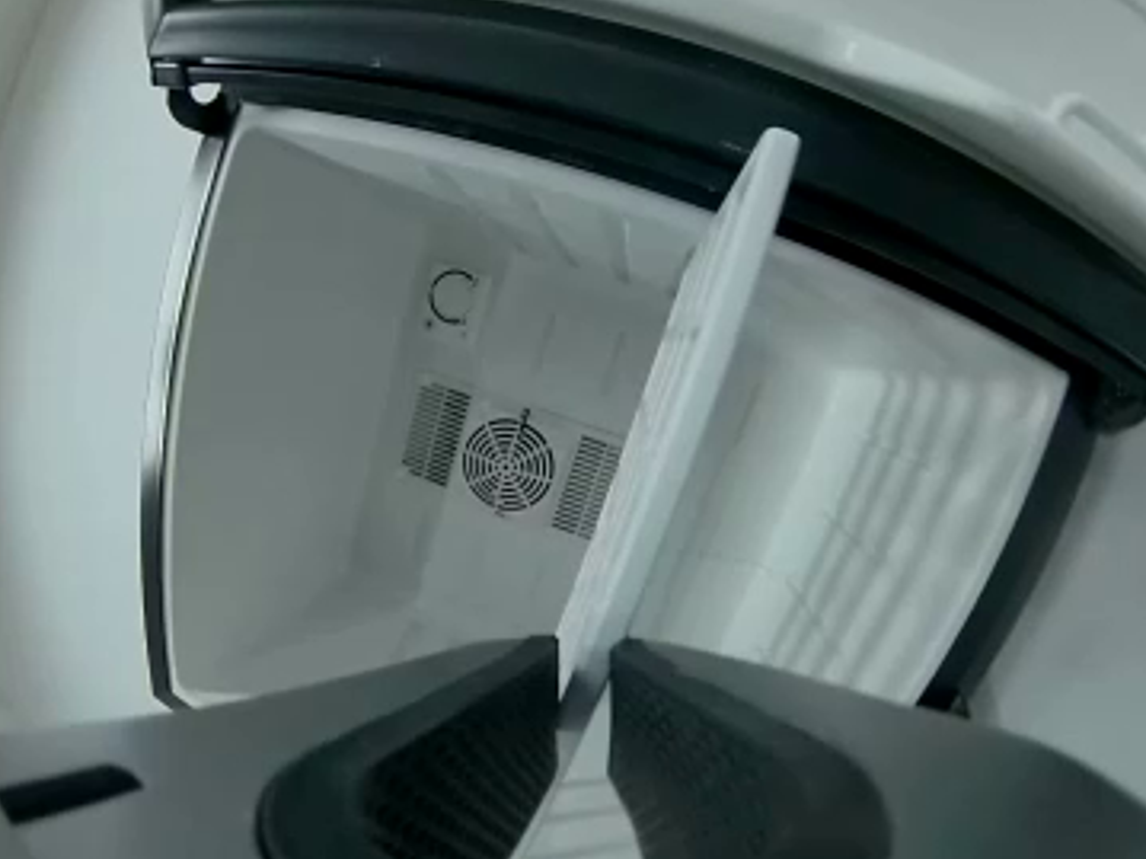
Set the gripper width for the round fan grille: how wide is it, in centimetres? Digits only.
8.0

